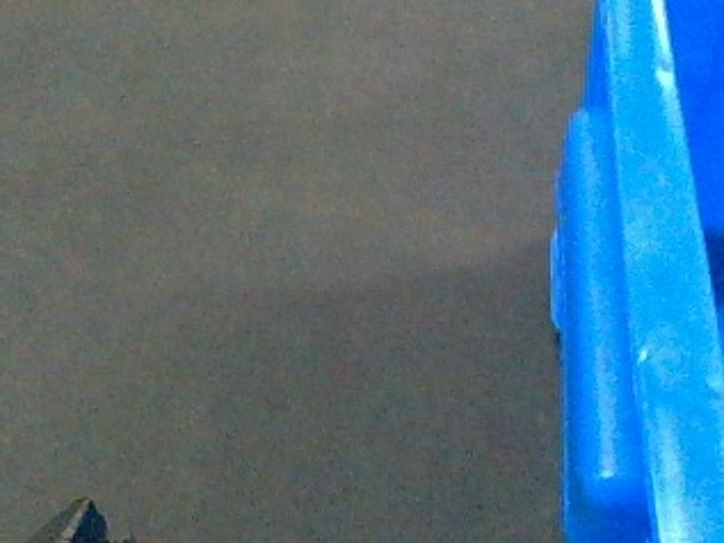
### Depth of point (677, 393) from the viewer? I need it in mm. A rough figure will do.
145

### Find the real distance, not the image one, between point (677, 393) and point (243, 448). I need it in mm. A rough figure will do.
221

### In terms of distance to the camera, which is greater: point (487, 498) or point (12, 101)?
point (12, 101)

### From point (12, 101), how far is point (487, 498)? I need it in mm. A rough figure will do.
332

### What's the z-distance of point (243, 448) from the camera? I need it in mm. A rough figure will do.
340

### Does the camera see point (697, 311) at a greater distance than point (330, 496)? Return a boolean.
False

